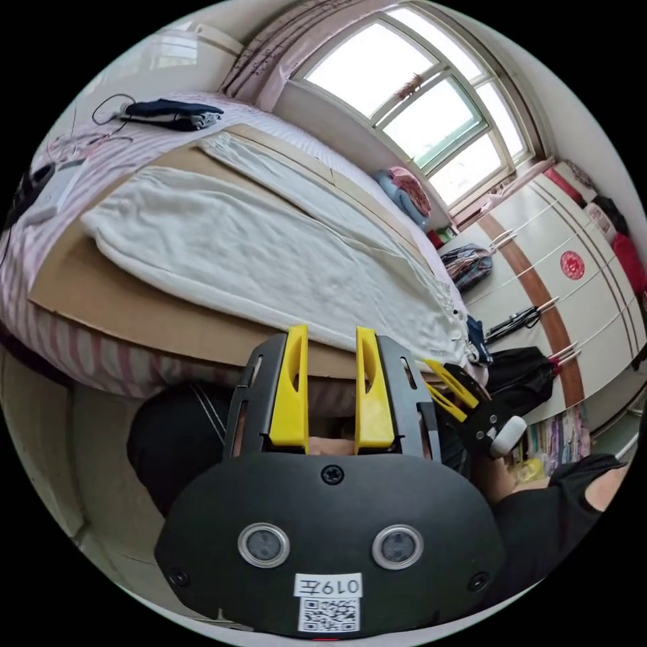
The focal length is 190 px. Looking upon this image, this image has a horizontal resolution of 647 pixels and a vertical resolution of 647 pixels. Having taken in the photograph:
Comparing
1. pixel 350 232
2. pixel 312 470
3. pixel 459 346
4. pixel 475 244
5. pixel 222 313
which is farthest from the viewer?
pixel 475 244

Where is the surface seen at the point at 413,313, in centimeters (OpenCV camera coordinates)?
(25.4, -4.5, 51.5)

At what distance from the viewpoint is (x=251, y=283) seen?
0.225 metres

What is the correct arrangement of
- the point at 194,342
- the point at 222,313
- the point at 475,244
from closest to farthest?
the point at 194,342
the point at 222,313
the point at 475,244

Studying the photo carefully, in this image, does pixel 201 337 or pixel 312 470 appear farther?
pixel 201 337

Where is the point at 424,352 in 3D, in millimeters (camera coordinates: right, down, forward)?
(263, 64, 462)

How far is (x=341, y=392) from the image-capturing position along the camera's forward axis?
0.990ft

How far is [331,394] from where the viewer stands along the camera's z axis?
0.292 meters

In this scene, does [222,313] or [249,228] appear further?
[249,228]

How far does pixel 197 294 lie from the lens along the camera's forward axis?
17.2cm

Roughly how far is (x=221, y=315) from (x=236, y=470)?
174 mm

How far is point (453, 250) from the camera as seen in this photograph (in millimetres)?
2159

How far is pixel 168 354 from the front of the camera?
0.144 metres

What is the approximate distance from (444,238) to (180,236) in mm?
3379

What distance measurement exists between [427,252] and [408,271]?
1.158m

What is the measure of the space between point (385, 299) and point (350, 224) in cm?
26.8

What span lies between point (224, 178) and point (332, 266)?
0.295 metres

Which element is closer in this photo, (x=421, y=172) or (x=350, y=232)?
(x=350, y=232)

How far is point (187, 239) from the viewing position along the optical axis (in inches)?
7.19

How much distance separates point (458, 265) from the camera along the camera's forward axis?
2.006 metres

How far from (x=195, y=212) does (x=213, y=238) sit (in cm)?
5.6

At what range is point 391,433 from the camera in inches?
2.48

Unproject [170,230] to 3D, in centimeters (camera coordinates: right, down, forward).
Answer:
(-19.1, -12.0, 16.7)
